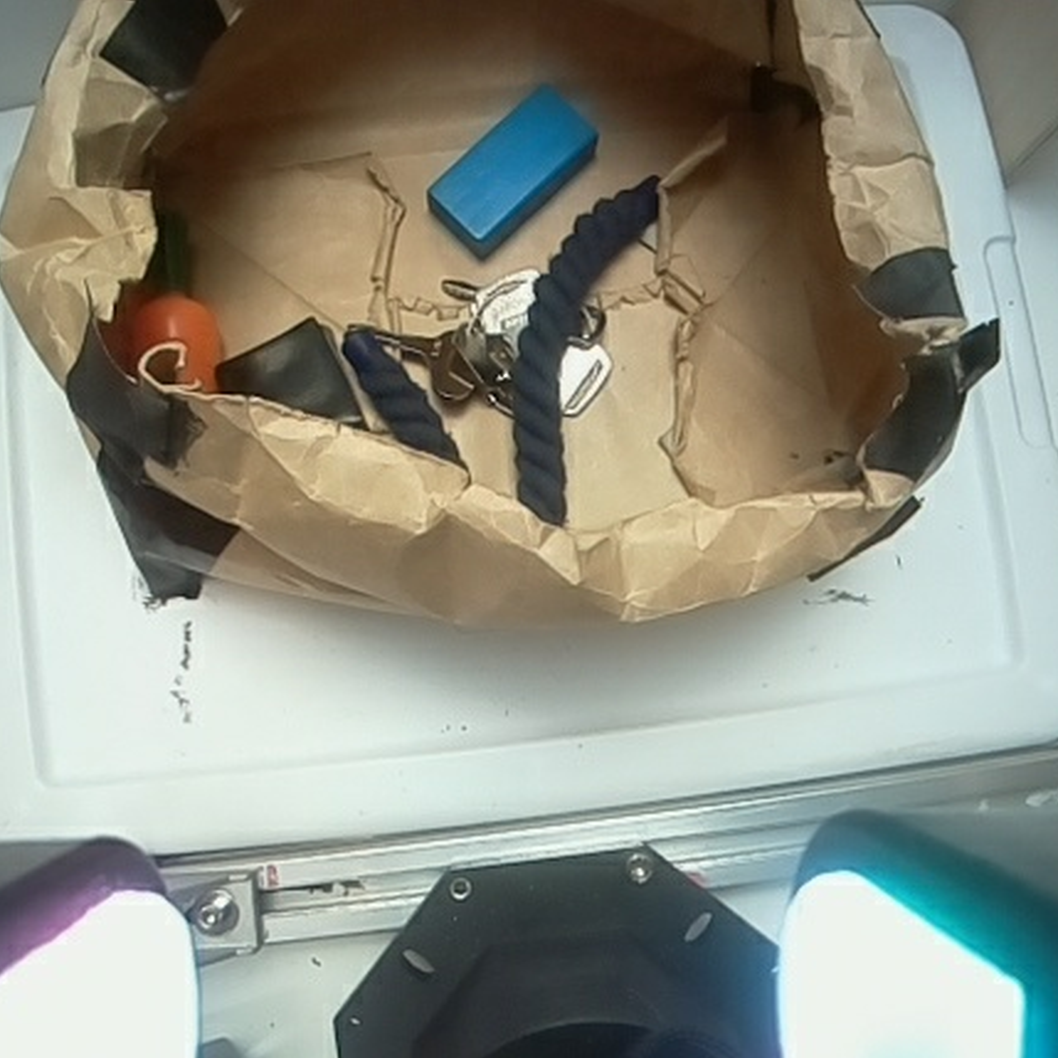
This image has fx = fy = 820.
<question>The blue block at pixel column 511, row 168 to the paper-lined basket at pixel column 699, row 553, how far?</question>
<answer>18.2 cm</answer>
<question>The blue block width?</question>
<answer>3.4 cm</answer>
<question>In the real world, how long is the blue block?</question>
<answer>6.7 cm</answer>
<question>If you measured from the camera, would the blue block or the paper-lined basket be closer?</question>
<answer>the paper-lined basket</answer>
